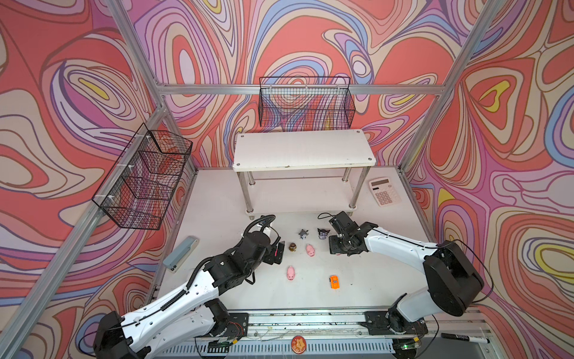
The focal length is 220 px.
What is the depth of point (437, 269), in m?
0.440
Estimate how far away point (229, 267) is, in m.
0.541
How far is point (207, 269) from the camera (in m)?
0.526
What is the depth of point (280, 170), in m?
0.757
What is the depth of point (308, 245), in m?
0.925
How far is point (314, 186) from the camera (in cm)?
107.5
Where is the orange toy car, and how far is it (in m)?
(333, 279), 0.823 m
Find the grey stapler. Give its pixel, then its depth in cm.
(182, 251), 87.0 cm
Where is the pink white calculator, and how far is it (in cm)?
(384, 192), 109.8 cm
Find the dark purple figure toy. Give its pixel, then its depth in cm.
(322, 233), 92.0 cm
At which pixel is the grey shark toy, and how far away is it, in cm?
(303, 234), 93.6 cm
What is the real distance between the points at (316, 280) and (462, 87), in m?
0.938
